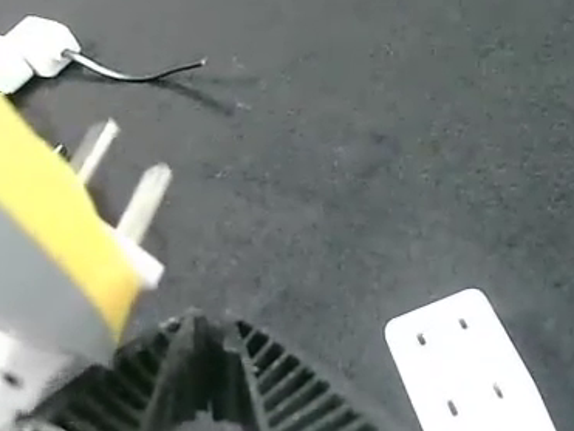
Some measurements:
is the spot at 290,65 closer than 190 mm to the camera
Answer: No.
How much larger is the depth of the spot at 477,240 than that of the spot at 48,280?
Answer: The additional distance from the camera to the spot at 477,240, beyond the spot at 48,280, is 146 mm.
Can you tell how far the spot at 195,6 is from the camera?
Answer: The camera sees the spot at 195,6 at a depth of 359 mm.
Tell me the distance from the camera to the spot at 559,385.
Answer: The spot at 559,385 lies at roughly 189 mm from the camera.
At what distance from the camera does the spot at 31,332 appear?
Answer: The spot at 31,332 sits 78 mm from the camera.
